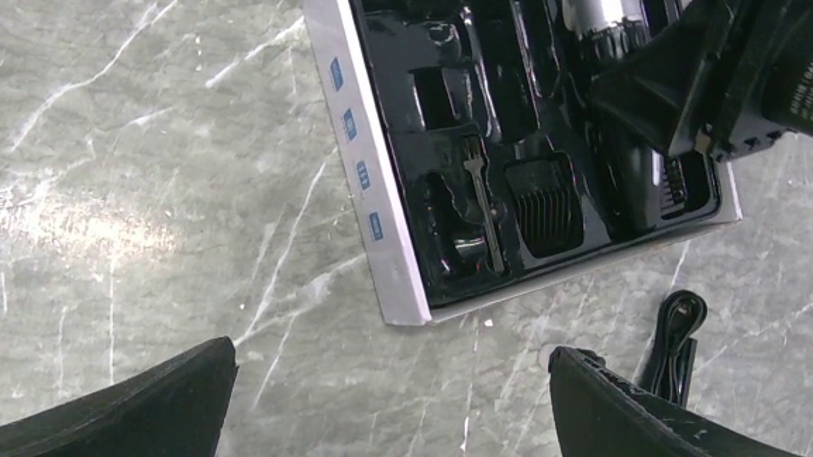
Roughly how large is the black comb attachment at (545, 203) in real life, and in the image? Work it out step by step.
True span ≈ 6.1 cm
Edge pixels: (534, 159), (559, 252)
Span in the image = √((559 - 534)² + (252 - 159)²) = 96 px
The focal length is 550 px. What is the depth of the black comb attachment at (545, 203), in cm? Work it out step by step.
Depth = focal length · true span / span in the image = 550 · 6.1 / 96 = 34.9 cm
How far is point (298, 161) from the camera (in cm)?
33.1
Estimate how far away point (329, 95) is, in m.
0.332
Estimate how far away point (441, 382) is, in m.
0.365
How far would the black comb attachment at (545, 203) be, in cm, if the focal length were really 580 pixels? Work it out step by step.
Depth = focal length · true span / span in the image = 580 · 6.1 / 96 = 36.9 cm
